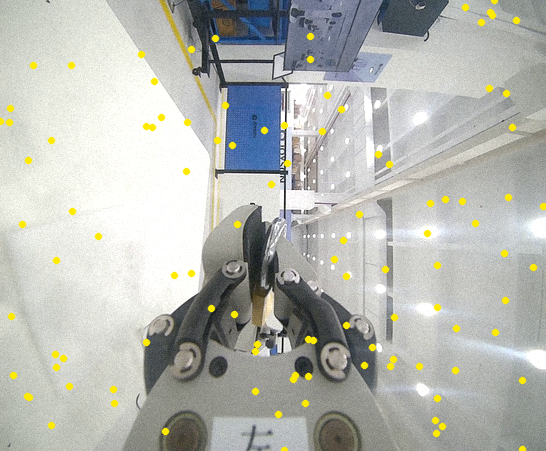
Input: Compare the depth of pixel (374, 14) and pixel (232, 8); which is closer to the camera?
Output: Pixel (374, 14), it seems.
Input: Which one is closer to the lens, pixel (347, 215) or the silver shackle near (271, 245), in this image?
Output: The silver shackle near (271, 245) is nearer the lens.
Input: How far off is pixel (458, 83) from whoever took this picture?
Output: The depth is 2.70 m.
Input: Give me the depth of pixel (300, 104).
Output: Close to 6.40 m.
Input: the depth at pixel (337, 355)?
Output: The camera is 0.06 m from pixel (337, 355).
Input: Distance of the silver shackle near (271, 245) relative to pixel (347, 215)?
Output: They're about 7.10 m apart.
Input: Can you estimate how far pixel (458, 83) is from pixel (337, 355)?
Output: ~4.41 m
